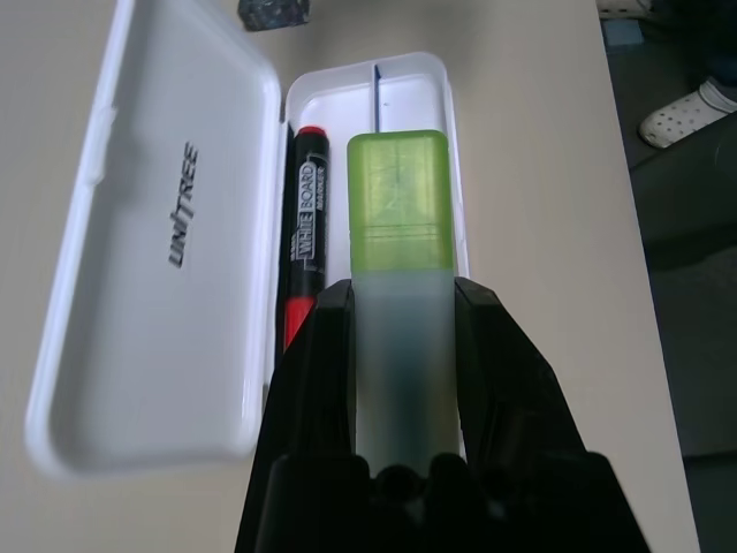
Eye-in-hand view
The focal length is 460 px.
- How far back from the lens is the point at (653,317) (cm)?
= 18.0
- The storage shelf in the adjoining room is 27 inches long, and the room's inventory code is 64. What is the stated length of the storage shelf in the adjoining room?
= 27 inches
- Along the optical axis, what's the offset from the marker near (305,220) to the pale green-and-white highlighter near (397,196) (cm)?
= -9.8
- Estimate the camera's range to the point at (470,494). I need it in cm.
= 6.1
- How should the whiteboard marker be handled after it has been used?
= Its cap should be pressed firmly back on so that the ink does not dry out.
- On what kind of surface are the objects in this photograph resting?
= The objects are resting on a plain, light beige tabletop.
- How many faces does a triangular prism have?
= Five faces
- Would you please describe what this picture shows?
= A black gripper holds an object with a translucent green top and a pale body above an open white case, which contains a black and red whiteboard marker.
